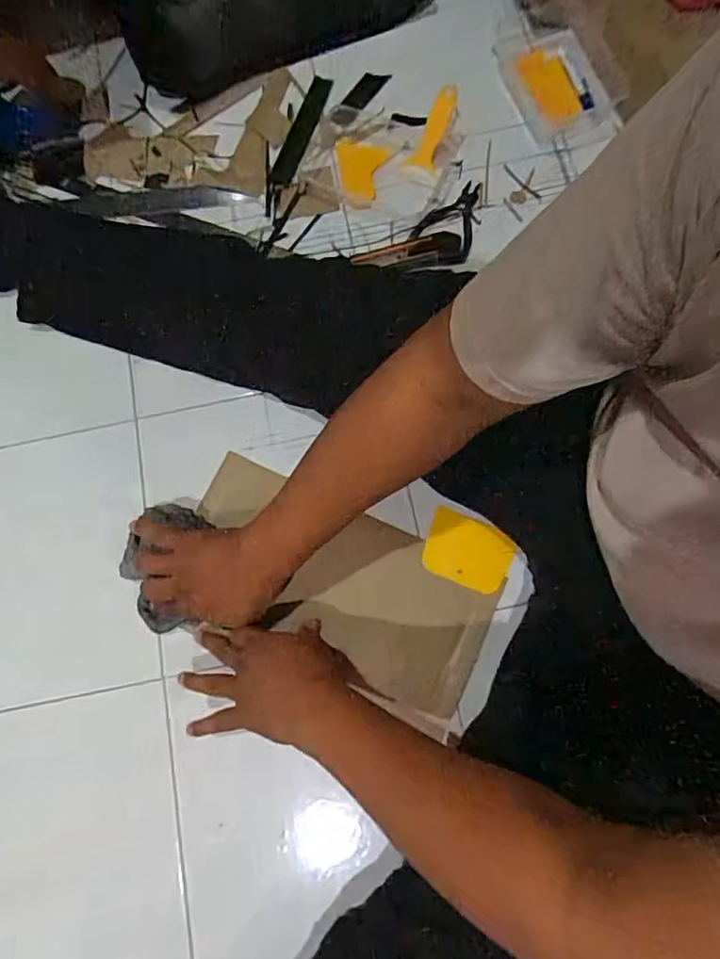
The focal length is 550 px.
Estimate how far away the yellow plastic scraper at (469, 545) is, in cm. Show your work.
Endpoints: (427, 535), (510, 568)
Actual size ~ 9.8 cm
Size in the image = sqrt((510 - 427)**2 + (568 - 535)**2) = 89 px
Depth = focal length * actual size / size in the image = 550 * 9.8 / 89 = 60.6 cm
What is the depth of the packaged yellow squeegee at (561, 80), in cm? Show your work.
Endpoints: (521, 33), (583, 144)
Actual size ~ 17.3 cm
Size in the image = sqrt((583 - 521)**2 + (144 - 33)**2) = 127 px
Depth = focal length * actual size / size in the image = 550 * 17.3 / 127 = 74.9 cm
